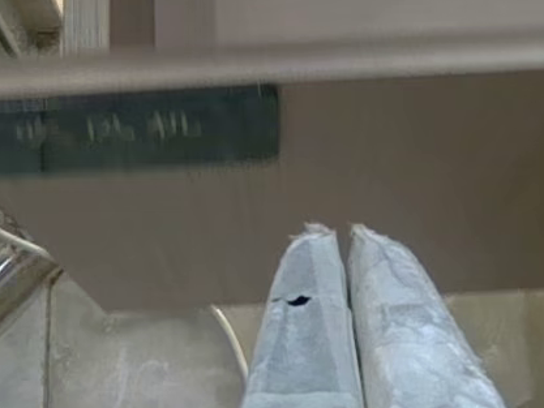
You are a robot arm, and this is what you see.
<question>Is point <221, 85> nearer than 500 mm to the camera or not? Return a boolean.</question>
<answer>true</answer>
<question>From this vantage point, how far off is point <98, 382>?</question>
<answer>641 mm</answer>
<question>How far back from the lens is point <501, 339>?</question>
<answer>650 mm</answer>
